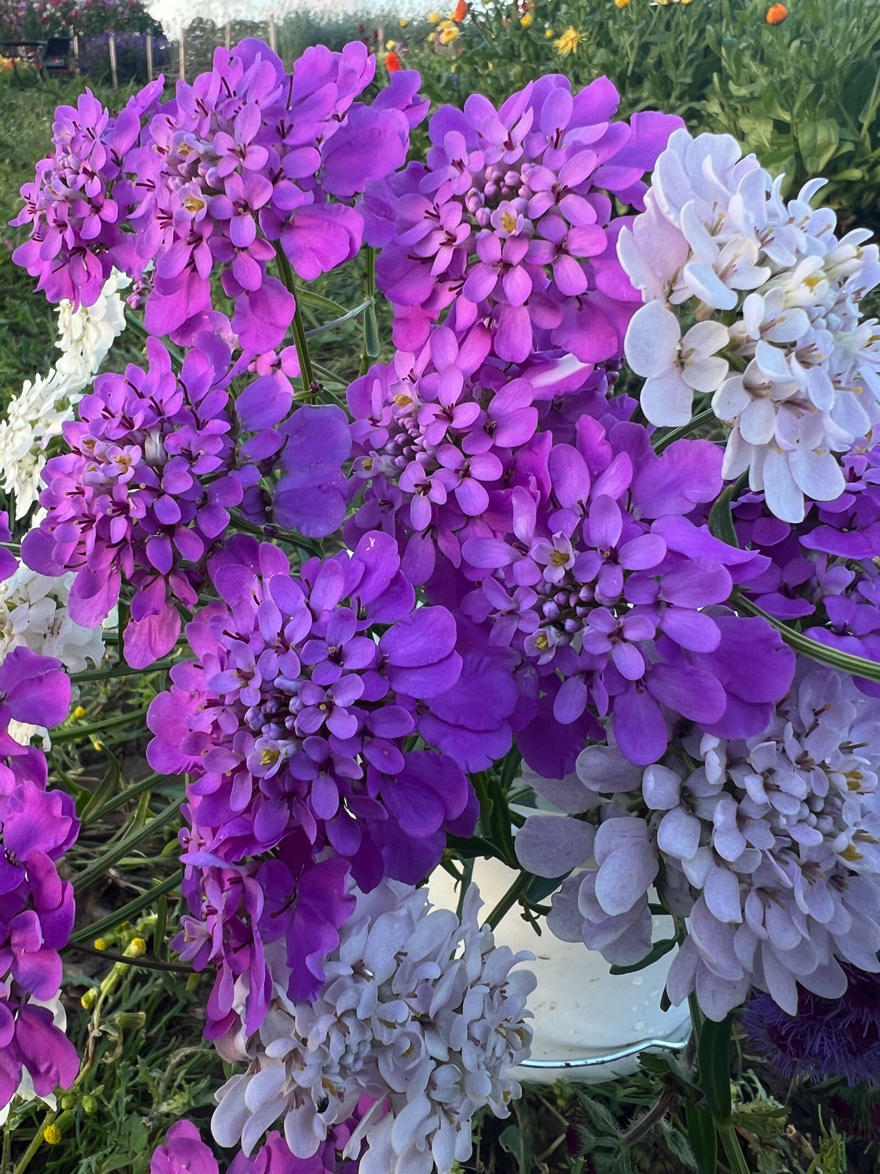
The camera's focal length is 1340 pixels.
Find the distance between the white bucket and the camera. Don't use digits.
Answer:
sixty-nine centimetres
